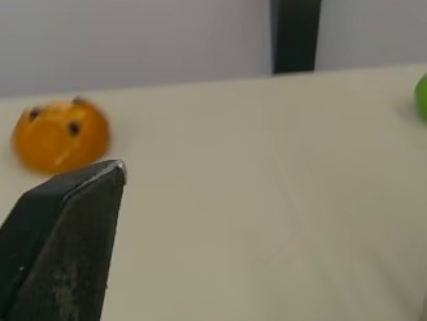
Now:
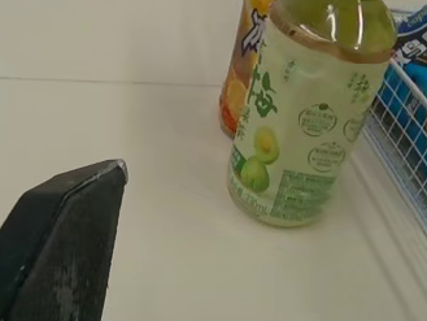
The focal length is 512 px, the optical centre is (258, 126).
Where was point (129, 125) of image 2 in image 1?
out of view
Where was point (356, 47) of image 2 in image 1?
out of view
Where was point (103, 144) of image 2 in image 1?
out of view
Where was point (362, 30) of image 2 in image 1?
out of view
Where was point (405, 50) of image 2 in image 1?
out of view
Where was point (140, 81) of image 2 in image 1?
out of view
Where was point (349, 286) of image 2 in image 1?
out of view
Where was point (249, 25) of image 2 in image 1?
out of view
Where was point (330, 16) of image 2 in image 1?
out of view
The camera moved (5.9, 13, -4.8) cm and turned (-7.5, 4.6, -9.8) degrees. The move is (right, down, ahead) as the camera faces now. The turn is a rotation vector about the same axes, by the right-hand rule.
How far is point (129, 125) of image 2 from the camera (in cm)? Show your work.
Match in image 1: out of view, so can't triangulate
Estimated depth ≈ 32.0 cm
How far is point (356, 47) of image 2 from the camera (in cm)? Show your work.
Match in image 1: out of view, so can't triangulate
Estimated depth ≈ 21.6 cm
